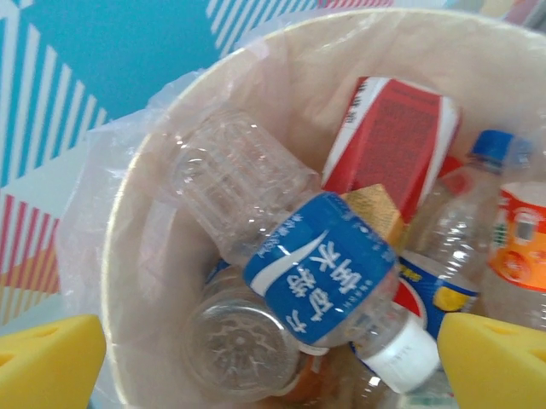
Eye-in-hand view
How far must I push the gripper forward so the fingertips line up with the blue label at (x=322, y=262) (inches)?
approx. 2 in

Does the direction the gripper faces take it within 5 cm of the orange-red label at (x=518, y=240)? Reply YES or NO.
NO

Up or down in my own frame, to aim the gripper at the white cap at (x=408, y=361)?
down

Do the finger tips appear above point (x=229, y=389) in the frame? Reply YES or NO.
YES

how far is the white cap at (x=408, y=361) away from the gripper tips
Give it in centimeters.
approx. 8 cm

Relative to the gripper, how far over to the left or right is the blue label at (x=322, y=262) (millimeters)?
right: 22 mm

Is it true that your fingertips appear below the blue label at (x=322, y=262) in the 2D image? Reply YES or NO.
YES

